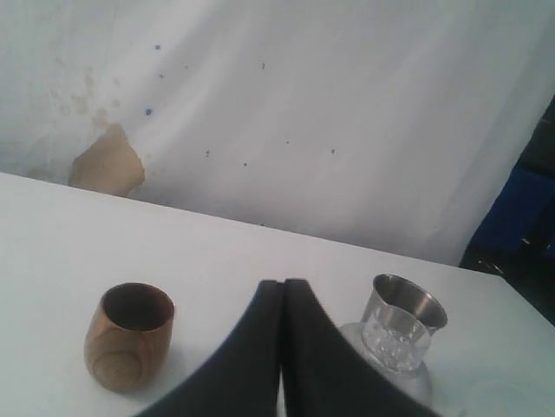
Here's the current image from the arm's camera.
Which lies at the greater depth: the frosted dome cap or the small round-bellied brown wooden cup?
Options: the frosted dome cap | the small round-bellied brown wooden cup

the frosted dome cap

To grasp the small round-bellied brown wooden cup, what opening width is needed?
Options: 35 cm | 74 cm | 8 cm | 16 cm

8 cm

